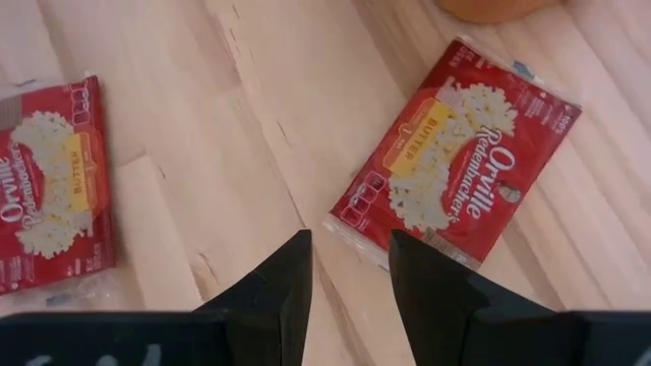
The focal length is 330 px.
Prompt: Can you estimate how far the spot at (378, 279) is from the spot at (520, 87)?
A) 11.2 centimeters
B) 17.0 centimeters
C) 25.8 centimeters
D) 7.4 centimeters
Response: B

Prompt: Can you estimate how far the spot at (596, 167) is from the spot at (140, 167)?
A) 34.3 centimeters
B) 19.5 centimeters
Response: A

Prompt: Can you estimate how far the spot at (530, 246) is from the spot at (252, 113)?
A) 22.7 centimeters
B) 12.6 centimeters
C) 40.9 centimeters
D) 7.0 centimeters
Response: A

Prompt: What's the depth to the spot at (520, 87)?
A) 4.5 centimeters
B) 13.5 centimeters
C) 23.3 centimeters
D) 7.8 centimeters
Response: C

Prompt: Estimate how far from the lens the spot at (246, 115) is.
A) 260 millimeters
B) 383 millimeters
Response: A

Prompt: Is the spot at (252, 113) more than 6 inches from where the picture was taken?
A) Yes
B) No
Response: A

